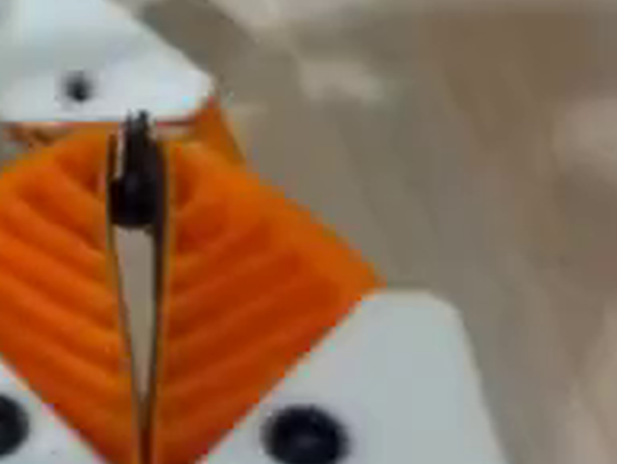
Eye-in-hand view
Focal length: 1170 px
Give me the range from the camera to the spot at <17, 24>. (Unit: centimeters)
27.5 centimeters
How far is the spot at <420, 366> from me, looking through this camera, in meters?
0.152 meters
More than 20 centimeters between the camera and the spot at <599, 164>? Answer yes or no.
yes
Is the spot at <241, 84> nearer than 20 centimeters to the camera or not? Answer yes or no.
no
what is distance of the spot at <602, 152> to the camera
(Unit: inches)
17.4 inches
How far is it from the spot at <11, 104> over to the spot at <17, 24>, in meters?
0.020 meters
